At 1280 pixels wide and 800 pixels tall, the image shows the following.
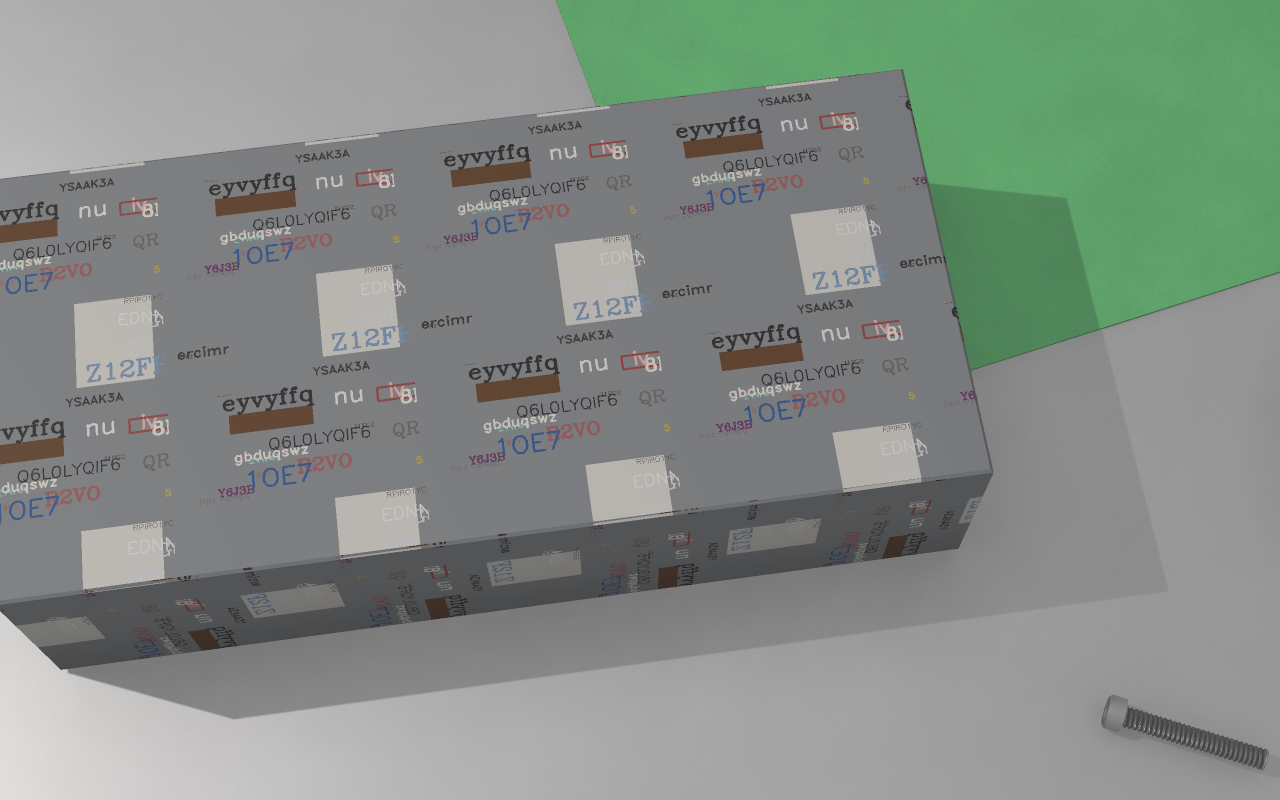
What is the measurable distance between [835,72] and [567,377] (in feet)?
0.538

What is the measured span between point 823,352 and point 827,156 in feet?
0.190

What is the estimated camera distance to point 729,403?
500 millimetres

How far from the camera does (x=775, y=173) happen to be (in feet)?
1.725

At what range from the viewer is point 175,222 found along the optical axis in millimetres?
520

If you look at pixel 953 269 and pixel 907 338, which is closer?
pixel 907 338

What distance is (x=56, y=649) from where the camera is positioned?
51.8 cm

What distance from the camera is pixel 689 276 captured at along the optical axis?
51.4 centimetres

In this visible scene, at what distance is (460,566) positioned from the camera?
0.502 meters

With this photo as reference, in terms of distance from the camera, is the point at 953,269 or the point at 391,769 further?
the point at 953,269

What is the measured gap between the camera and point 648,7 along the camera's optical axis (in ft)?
2.031

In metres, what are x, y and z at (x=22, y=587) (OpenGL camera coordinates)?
(-0.151, -0.046, -0.481)

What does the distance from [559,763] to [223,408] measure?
0.427ft

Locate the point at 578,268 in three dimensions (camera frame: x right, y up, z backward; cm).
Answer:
(-1.6, 3.4, -51.5)

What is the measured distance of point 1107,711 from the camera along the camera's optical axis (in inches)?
20.65

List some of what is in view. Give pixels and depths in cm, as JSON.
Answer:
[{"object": "box", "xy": [476, 369], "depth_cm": 50.4}]

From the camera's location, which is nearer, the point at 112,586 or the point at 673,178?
the point at 112,586

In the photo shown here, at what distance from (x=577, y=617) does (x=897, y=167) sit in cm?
15.0
